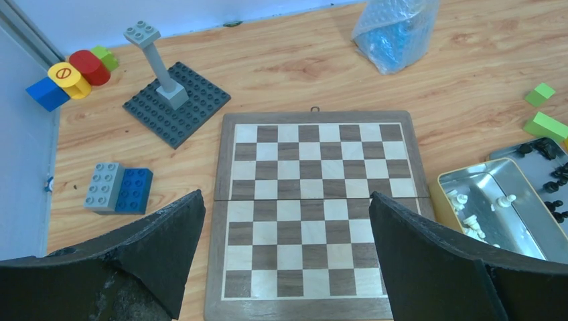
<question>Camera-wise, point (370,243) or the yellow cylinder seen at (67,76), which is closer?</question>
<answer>Should be point (370,243).</answer>
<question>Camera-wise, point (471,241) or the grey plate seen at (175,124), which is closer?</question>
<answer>Should be point (471,241).</answer>
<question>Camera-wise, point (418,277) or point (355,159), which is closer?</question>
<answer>Should be point (418,277).</answer>
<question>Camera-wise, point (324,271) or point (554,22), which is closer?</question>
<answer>Should be point (324,271).</answer>
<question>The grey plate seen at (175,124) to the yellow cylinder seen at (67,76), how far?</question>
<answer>About 20.3cm, straight-line.</answer>
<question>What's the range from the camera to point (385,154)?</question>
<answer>Maybe 41.5cm.</answer>
